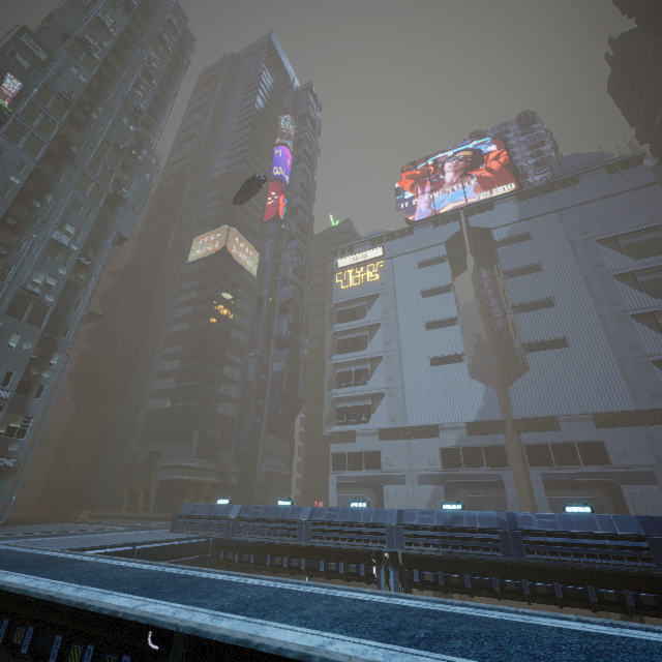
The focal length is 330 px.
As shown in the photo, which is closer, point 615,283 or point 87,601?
point 87,601

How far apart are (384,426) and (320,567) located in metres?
28.9

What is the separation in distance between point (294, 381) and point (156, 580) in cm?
4520

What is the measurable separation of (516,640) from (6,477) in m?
35.8

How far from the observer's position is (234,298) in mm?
55969

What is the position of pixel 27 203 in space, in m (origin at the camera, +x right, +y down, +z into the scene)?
(-28.45, -11.97, 31.02)

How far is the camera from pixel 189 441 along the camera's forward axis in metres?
41.8

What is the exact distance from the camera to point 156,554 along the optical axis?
20.1m

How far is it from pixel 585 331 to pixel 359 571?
133ft

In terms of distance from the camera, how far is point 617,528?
1543 cm

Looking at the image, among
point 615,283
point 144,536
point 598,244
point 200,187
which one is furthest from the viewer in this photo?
point 200,187

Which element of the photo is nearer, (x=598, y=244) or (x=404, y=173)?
(x=598, y=244)

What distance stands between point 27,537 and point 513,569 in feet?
93.7

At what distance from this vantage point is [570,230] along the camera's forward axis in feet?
158

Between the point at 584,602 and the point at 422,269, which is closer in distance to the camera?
the point at 584,602

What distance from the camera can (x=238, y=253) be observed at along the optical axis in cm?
5931

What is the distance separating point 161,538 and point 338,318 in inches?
1734

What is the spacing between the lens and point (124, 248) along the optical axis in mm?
75938

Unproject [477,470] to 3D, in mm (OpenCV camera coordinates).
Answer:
(17950, 17062, 40594)

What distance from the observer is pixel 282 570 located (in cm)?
2175

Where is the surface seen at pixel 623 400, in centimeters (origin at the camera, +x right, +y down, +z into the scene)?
(3300, 788, 3738)

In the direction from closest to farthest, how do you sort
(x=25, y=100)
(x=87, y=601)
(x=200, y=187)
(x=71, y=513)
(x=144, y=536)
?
(x=87, y=601), (x=144, y=536), (x=25, y=100), (x=71, y=513), (x=200, y=187)

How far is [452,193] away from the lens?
6047 centimetres
